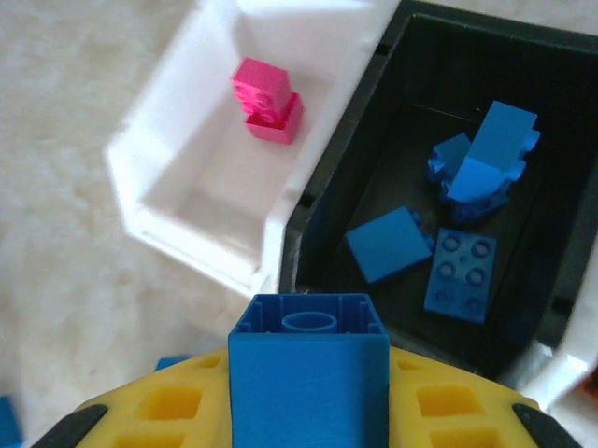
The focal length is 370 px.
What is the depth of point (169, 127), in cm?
23.8
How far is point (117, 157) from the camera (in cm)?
21.4
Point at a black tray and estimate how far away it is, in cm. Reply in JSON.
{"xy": [443, 61], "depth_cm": 20.5}
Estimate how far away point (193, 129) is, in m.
0.259
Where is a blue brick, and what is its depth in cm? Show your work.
Location: (308, 354)
Endpoints: (229, 371), (388, 371)
Apparent span = 388 - 229 = 159 px
Physical span ≈ 3.0 cm
Distance from the camera = focal length × physical span / apparent span = 370 × 3.0 / 159 = 7.0 cm
